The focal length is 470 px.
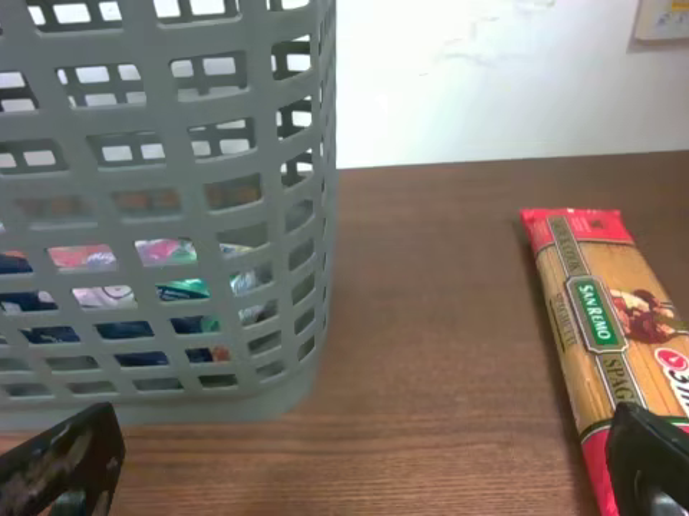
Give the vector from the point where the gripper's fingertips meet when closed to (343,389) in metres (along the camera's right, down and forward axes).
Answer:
(-0.005, 0.052, 0.212)

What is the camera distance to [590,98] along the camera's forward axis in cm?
55.9

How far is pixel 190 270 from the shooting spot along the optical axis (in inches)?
8.19

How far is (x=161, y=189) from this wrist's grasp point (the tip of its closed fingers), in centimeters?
14.0

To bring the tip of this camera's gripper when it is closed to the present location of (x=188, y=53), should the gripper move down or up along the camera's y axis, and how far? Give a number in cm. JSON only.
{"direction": "up", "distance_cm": 10.0}

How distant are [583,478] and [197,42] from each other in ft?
0.892

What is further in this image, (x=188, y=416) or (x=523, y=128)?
(x=523, y=128)

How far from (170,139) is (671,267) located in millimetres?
412

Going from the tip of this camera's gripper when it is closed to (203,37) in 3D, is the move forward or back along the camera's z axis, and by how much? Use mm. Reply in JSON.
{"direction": "forward", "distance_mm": 56}

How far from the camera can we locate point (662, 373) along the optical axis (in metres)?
0.258

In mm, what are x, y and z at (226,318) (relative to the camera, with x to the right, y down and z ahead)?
(-57, 30, 231)

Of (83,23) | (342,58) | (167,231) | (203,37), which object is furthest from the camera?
(342,58)

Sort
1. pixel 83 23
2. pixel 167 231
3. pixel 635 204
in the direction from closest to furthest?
pixel 167 231
pixel 83 23
pixel 635 204

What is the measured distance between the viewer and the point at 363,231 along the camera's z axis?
47.4 cm

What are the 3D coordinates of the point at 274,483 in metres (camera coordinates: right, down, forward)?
(-0.038, 0.123, 0.256)

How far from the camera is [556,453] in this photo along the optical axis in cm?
25.5

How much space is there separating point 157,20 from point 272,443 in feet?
0.743

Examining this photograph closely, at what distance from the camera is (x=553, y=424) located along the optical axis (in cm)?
27.0

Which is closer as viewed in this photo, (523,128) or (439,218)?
(439,218)

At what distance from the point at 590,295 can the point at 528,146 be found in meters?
0.337

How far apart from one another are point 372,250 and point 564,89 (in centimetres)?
33.4

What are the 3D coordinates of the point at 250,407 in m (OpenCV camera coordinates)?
(-0.057, 0.091, 0.287)

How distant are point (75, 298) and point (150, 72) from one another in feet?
0.382

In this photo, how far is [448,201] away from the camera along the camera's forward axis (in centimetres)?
51.4

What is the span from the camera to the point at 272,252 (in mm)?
218

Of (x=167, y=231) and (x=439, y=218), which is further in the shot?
(x=439, y=218)

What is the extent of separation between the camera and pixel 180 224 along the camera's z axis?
19.2 centimetres
